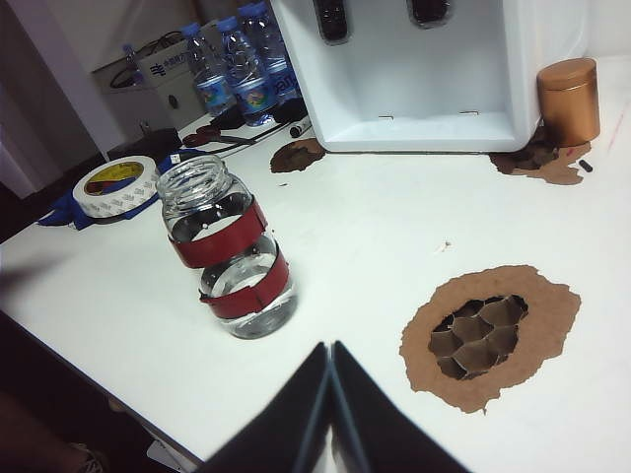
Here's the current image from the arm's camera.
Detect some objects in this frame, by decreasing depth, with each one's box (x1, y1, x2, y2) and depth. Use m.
- plastic water bottle: [122, 43, 144, 85], 1.941 m
- plastic water bottle: [181, 23, 236, 116], 0.848 m
- scissors: [182, 125, 256, 147], 0.796 m
- plastic water bottle: [245, 1, 301, 103], 0.749 m
- plastic water bottle: [217, 16, 276, 126], 0.719 m
- blue cloth: [37, 149, 204, 231], 0.665 m
- black marker: [290, 116, 312, 138], 0.657 m
- white tape roll: [73, 156, 159, 218], 0.615 m
- white plastic box: [271, 0, 589, 152], 0.448 m
- copper colored canister: [537, 58, 600, 147], 0.378 m
- glass jar: [157, 155, 297, 339], 0.285 m

